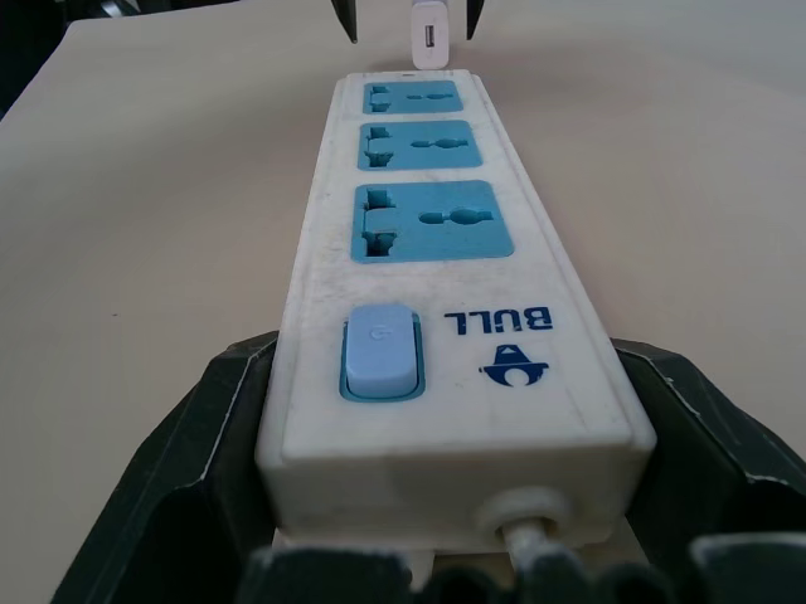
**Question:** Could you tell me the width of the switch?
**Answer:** about 1.1cm

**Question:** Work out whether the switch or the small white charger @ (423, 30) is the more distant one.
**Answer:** the small white charger

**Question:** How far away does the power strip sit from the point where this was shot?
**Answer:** about 7.1cm

